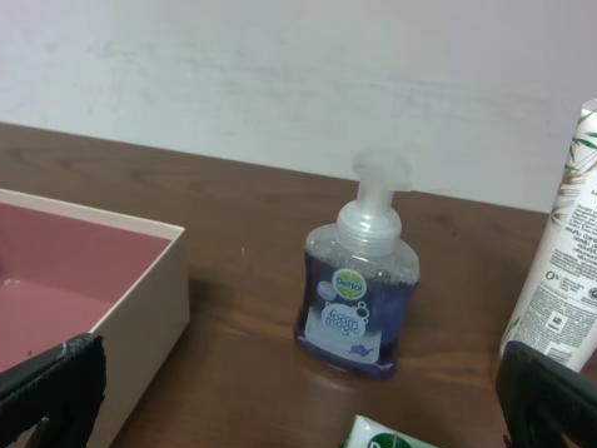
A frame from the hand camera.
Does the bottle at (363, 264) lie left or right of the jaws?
Right for the bottle at (363, 264).
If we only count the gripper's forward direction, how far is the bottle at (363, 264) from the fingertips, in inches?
About 6.0in, forward only.
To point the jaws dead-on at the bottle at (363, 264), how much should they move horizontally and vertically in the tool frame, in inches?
Shift 1.6in to the right and 2.3in down.
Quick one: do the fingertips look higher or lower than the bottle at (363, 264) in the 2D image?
The fingertips are lower in the 2D image.
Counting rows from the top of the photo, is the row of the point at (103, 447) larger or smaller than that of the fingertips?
The row number is larger for the point at (103, 447).
